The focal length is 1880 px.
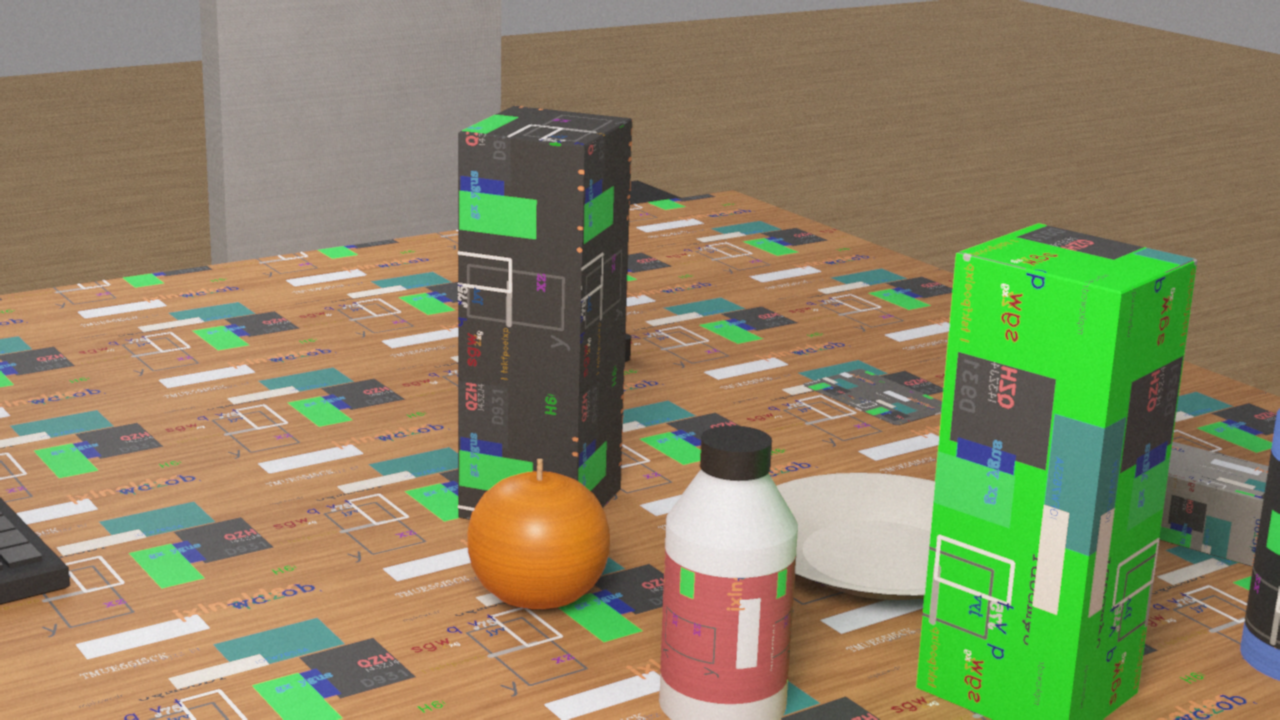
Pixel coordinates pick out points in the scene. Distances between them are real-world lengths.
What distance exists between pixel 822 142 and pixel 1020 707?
3997mm

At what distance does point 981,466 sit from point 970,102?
4.602 meters

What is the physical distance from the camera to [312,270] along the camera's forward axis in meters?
1.416

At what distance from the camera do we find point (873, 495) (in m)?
1.021

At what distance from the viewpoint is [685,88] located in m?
5.322

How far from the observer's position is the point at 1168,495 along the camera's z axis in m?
0.997

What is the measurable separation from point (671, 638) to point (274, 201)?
2322 millimetres

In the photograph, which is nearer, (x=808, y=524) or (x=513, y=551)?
(x=513, y=551)

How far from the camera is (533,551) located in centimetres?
87.4

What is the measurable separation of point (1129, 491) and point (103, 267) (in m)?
3.030

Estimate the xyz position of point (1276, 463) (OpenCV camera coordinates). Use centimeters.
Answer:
(28.7, 4.7, 85.0)

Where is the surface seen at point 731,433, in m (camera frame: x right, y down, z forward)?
(0.039, 0.031, 0.794)

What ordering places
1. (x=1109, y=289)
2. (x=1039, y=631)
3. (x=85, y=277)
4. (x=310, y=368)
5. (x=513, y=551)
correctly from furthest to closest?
(x=85, y=277) > (x=310, y=368) > (x=513, y=551) > (x=1039, y=631) > (x=1109, y=289)

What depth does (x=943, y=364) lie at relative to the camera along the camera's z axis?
1262mm

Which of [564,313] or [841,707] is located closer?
[841,707]

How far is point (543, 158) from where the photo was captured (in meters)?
0.923

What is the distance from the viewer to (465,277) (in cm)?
95.8

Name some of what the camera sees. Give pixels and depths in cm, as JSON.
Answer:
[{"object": "box", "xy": [1051, 472], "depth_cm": 77.3}, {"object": "card", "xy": [877, 396], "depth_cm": 119.8}]
